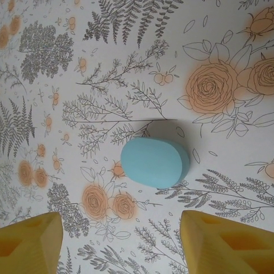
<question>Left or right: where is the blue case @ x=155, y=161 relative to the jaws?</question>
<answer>right</answer>
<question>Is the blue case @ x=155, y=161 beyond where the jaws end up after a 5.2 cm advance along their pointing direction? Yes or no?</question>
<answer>yes</answer>
